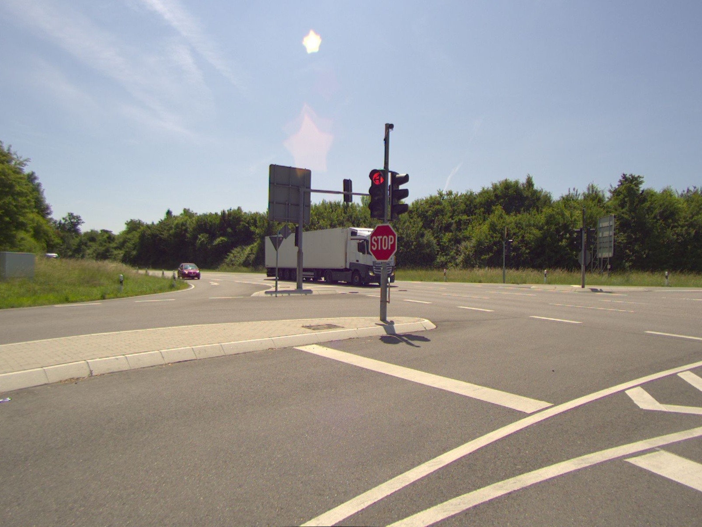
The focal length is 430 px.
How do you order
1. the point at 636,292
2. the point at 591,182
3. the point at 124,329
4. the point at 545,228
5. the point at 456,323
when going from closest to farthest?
the point at 124,329 < the point at 456,323 < the point at 636,292 < the point at 545,228 < the point at 591,182

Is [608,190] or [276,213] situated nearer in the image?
[276,213]

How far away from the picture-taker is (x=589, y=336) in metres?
9.42

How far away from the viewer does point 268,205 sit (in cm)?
2369

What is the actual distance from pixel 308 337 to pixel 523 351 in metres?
3.86

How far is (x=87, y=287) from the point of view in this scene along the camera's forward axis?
19.7m

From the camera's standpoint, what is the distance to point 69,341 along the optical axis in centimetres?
705

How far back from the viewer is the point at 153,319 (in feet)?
35.0

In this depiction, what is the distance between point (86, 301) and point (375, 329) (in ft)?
39.3

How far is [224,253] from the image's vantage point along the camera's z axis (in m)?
78.4

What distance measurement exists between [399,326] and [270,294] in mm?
10041

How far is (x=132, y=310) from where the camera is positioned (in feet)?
40.9

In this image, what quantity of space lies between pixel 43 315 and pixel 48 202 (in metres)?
59.6

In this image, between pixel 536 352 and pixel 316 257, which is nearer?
pixel 536 352

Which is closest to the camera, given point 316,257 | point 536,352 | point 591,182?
point 536,352

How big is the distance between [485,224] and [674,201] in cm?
2035

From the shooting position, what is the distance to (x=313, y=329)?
8.72 meters

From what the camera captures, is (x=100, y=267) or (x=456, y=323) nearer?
(x=456, y=323)

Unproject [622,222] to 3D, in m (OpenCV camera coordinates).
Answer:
(30.94, -4.46, 50.79)

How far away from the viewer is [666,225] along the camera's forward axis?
48.4m

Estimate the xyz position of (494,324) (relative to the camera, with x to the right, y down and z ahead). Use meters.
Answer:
(3.53, 1.45, 10.84)

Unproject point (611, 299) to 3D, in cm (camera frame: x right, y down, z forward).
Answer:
(1038, 139, 1775)

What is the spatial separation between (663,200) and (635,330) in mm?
48240
